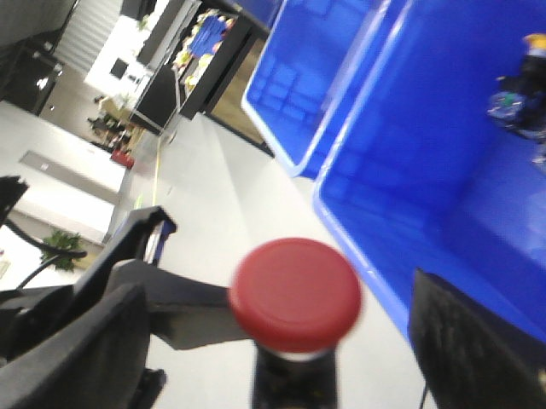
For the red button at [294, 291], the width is 37 millimetres.
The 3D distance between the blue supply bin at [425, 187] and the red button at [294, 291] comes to 374 millimetres.
